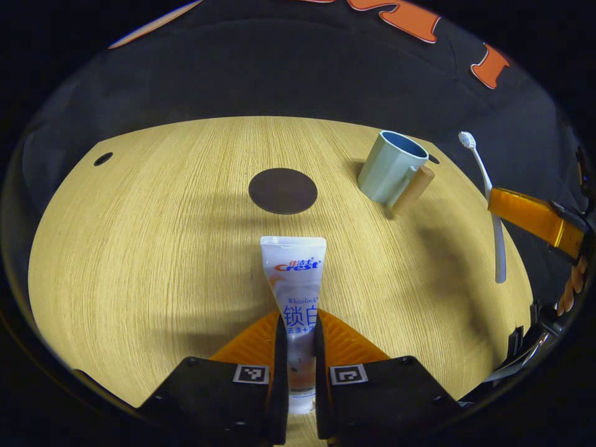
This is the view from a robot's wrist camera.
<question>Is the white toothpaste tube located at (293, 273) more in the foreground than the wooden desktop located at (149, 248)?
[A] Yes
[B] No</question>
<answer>A</answer>
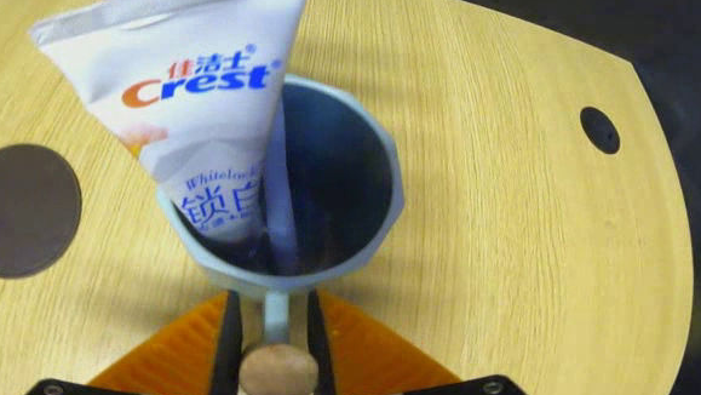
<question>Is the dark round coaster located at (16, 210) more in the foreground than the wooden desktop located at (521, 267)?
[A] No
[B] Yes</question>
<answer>B</answer>
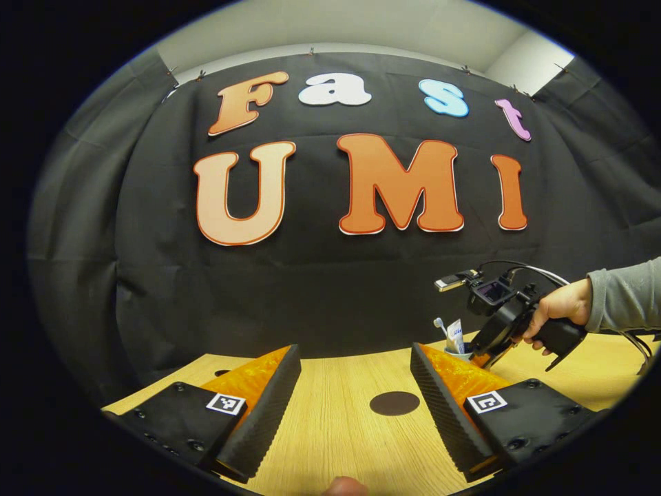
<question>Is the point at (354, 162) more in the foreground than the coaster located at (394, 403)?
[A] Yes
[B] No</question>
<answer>B</answer>
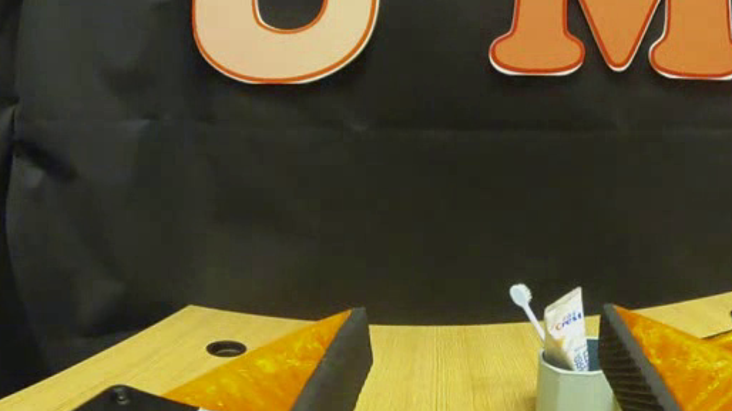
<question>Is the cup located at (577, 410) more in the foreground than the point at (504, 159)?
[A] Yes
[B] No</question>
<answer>A</answer>
